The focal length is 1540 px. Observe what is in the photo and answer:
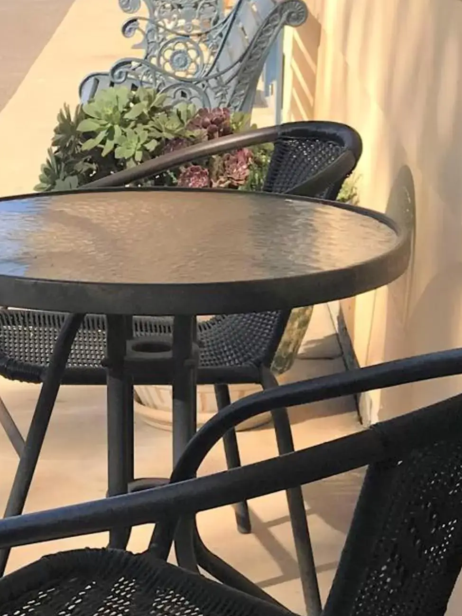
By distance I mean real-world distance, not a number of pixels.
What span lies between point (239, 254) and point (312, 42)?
12.6 ft

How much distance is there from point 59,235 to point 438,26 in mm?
958

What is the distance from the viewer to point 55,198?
9.66ft

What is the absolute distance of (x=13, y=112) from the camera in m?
8.94

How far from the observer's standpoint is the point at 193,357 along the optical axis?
247 cm

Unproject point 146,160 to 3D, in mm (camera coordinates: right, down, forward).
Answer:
(-228, -396, 4139)

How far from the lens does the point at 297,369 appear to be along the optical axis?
15.0ft

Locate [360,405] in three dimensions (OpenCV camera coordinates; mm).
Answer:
(347, 262, 4174)

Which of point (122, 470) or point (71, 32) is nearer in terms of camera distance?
point (122, 470)

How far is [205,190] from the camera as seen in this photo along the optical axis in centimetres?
309

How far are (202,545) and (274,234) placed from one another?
543 mm

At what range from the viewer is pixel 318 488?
12.0ft

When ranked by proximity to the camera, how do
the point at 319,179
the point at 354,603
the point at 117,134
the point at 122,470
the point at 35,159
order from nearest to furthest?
the point at 354,603 → the point at 122,470 → the point at 319,179 → the point at 117,134 → the point at 35,159

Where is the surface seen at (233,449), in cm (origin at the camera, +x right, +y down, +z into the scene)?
(0, 30, 326)

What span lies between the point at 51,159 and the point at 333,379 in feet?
8.75

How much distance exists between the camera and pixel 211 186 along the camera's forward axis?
4125 mm

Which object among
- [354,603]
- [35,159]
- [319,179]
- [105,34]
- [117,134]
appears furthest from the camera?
[105,34]

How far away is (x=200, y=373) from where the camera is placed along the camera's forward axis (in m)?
2.84

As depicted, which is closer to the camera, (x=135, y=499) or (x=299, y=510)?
(x=135, y=499)

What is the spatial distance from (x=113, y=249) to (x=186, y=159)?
2.80 feet

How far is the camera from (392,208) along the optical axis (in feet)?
11.7

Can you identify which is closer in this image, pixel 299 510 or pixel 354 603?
pixel 354 603

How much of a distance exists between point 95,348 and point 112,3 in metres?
13.3
